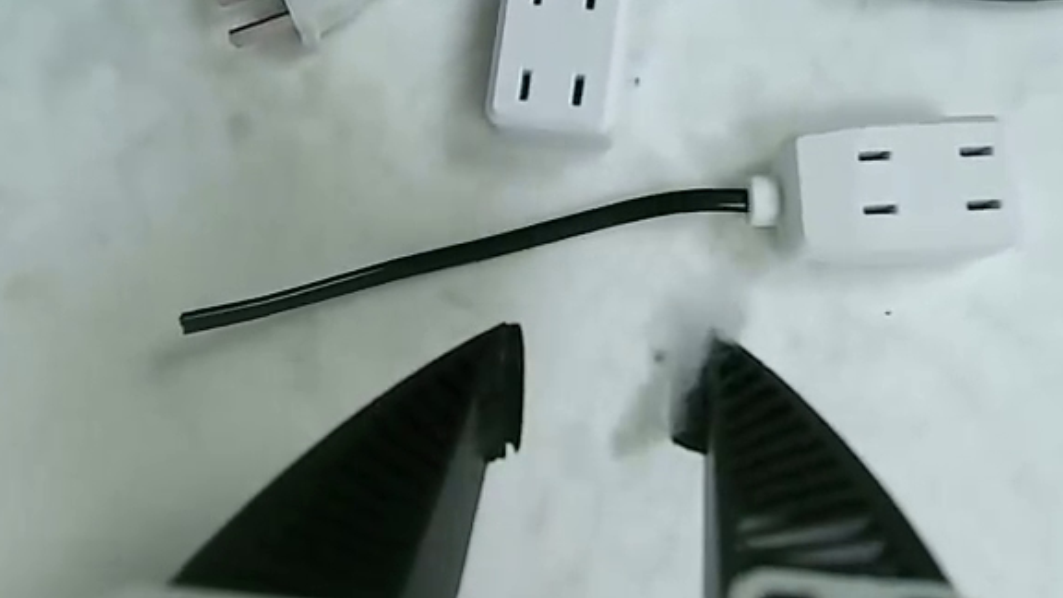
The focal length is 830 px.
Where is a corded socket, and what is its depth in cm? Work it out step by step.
Pixel: (897, 192)
Opposite edges: (752, 200), (1010, 186)
Span in the image = √((1010 − 752)² + (200 − 186)²) = 258 px
Actual span ≈ 5.3 cm
Depth = focal length × actual span / span in the image = 830 × 5.3 / 258 = 17.1 cm
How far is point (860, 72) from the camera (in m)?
0.203
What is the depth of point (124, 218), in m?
0.198
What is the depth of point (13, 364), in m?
0.192
